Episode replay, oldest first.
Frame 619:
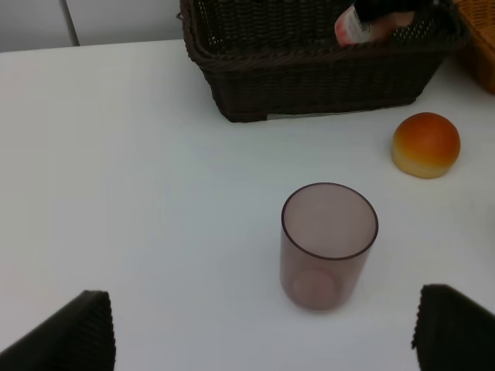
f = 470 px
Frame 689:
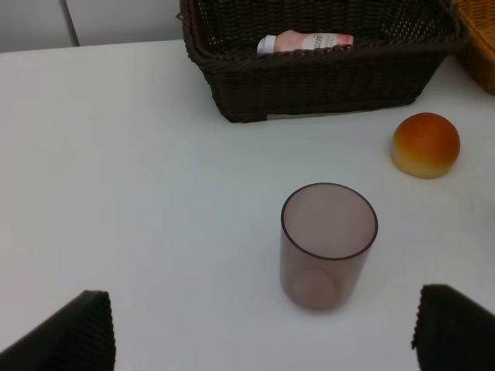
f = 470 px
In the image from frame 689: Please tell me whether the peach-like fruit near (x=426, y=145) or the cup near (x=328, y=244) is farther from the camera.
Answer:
The peach-like fruit.
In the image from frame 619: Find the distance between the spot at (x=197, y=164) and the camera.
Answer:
About 49.8 centimetres.
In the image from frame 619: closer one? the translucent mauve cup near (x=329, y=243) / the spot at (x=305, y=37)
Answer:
The translucent mauve cup near (x=329, y=243).
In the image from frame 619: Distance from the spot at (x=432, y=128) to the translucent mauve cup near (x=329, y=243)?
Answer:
About 16.3 centimetres.
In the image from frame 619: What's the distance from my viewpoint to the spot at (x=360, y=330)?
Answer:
About 38.1 centimetres.
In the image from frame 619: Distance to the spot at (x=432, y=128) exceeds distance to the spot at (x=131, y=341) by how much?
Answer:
About 8.2 centimetres.
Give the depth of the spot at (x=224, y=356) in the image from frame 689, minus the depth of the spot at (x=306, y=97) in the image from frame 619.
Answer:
-14.6 centimetres.
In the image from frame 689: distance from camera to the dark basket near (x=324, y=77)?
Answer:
About 48.7 centimetres.
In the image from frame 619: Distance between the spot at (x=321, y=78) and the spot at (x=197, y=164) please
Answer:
About 15.8 centimetres.
